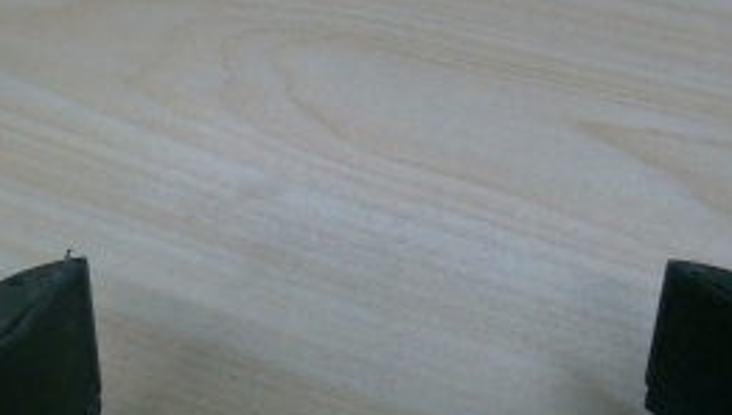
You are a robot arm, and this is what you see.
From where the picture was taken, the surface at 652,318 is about 11.4 cm away.
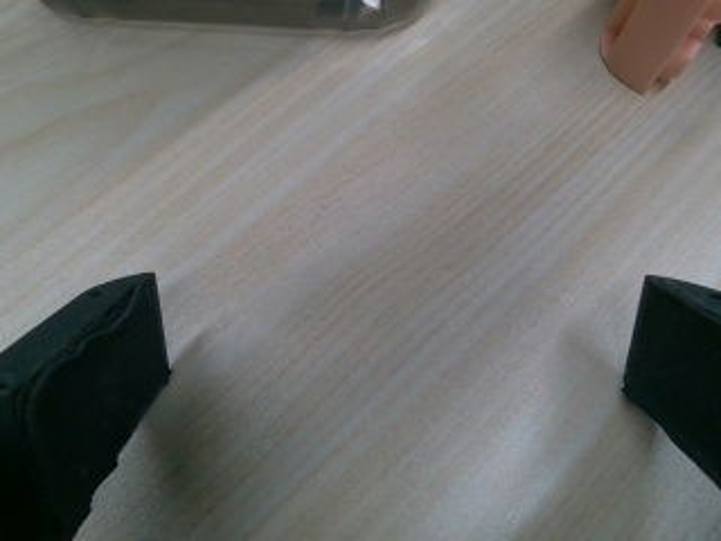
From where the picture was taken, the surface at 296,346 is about 10.3 cm away.
